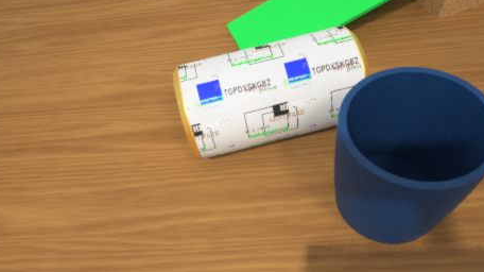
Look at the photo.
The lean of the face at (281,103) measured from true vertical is 34 deg.
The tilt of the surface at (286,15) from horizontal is 14 deg.
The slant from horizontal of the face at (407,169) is 1 deg.
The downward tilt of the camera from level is 52 deg.
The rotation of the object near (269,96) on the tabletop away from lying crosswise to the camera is 12 deg.
